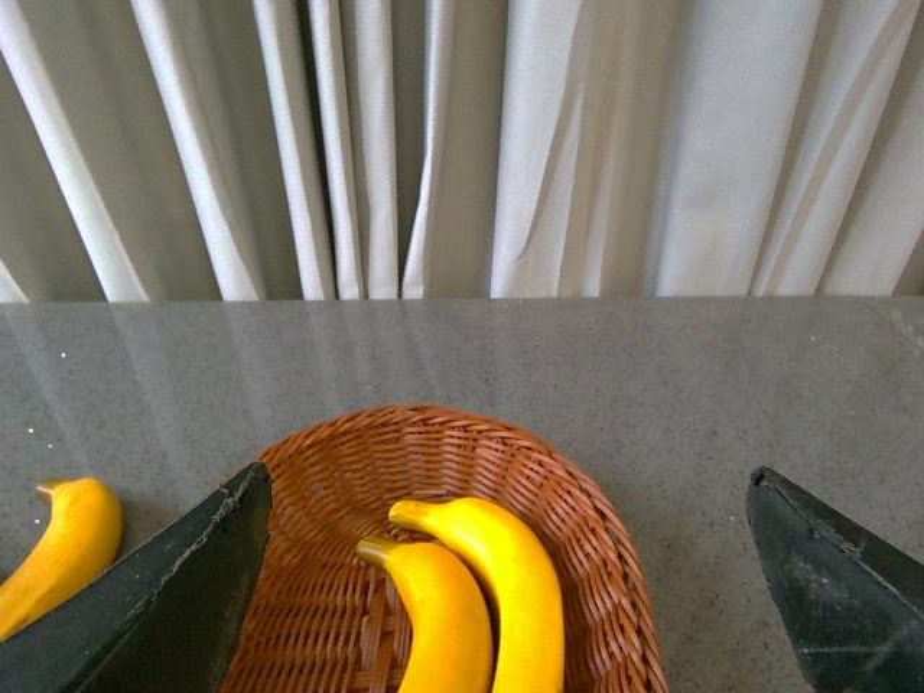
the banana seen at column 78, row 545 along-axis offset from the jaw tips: 0.158 m
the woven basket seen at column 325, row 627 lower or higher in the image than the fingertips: Lower
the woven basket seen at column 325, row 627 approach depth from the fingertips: 0.118 m
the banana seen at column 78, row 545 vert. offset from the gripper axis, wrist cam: Down by 0.197 m
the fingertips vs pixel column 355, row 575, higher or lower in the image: Higher
